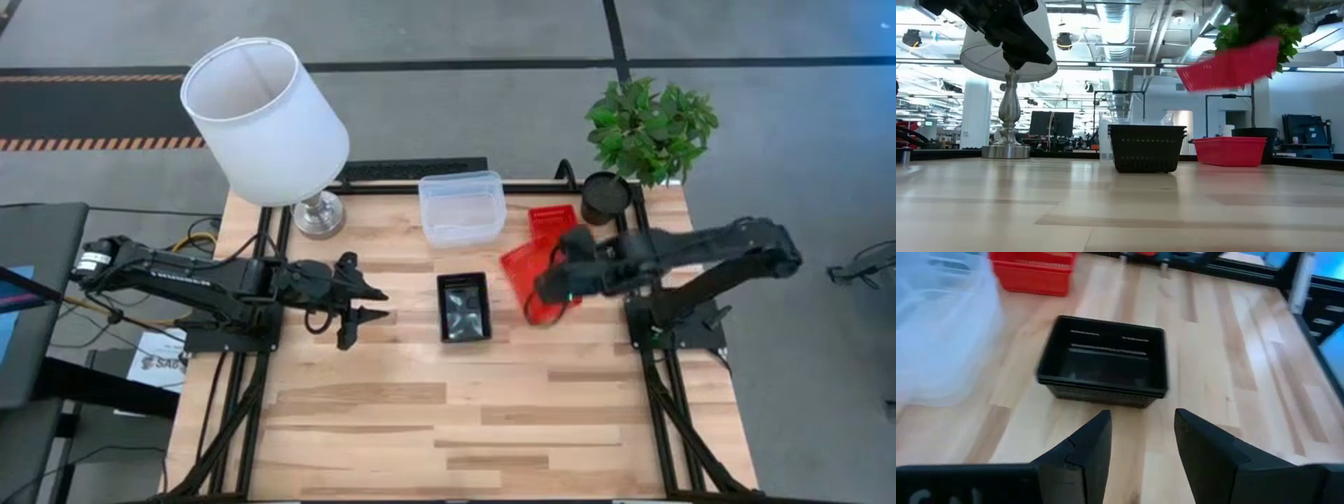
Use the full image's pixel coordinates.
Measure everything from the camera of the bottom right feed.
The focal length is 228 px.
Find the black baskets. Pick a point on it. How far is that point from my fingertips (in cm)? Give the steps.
Where the fingertips would meet: at (1143, 420), depth: about 11.0 cm
Black baskets: at (1102, 360), depth: about 36.1 cm
Forward = object depth - fingertip depth = 36.1 - 11.0 = 25.1 cm
Right of the fingertips: about -4.1 cm
Down from the fingertips: about -5.0 cm
Distance = sqrt(forward^2 + right^2 + down^2) = sqrt(25.1^2 + (-4.1)^2 + (-5.0)^2) = 25.9 cm
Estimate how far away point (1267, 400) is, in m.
0.359
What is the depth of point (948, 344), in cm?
24.9
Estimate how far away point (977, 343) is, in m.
0.307
